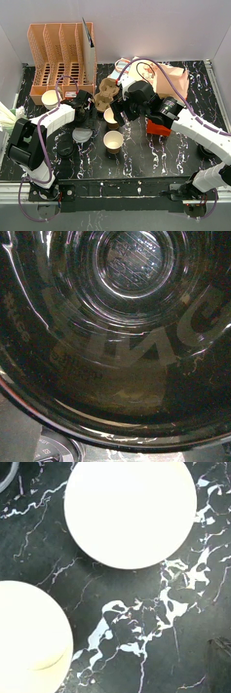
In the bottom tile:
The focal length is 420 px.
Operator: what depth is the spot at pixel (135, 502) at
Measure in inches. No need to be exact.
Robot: Approximately 11 in.
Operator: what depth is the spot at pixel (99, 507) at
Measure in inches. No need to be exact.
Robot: Approximately 11 in.
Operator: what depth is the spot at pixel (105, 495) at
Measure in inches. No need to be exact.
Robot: Approximately 11 in.
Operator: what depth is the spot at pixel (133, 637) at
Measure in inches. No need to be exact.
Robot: Approximately 15 in.
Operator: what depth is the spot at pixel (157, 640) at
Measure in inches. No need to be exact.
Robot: Approximately 15 in.
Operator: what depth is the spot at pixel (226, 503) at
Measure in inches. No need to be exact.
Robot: Approximately 15 in.
